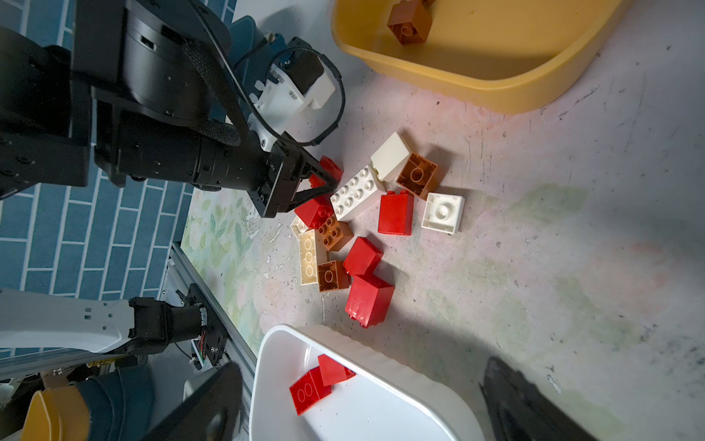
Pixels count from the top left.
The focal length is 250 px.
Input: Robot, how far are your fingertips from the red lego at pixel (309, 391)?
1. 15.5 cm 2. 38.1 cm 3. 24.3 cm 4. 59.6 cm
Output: 3
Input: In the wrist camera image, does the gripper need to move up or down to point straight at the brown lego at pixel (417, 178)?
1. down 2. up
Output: 2
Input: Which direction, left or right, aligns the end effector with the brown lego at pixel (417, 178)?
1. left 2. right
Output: 2
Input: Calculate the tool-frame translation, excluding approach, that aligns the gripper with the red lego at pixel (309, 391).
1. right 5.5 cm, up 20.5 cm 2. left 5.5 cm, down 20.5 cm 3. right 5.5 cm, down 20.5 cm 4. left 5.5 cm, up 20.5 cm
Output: 2
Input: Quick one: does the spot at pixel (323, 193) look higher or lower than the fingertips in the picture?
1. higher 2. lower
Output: 1
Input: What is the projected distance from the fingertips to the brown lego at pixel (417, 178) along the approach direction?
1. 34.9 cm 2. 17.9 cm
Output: 2
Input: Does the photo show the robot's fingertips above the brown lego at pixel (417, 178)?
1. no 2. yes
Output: 1
